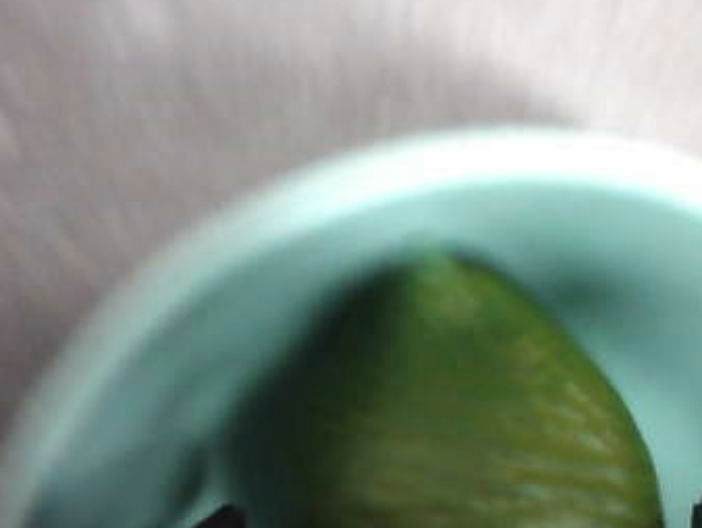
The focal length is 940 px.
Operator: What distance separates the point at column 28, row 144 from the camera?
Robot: roughly 6 inches
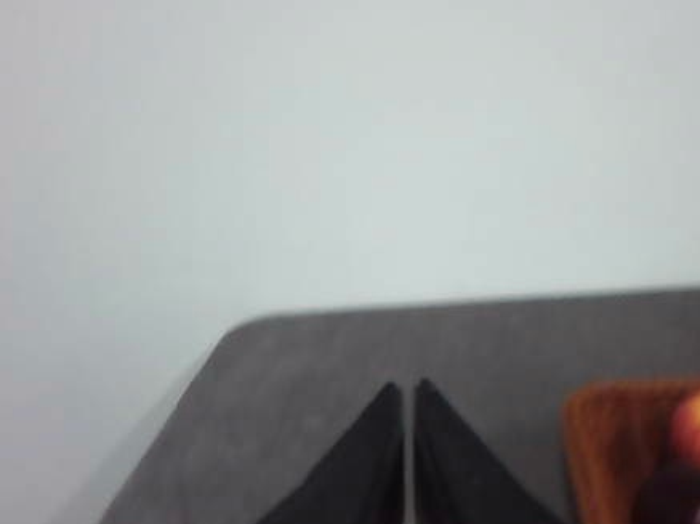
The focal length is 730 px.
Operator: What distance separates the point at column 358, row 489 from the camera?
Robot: roughly 3 inches
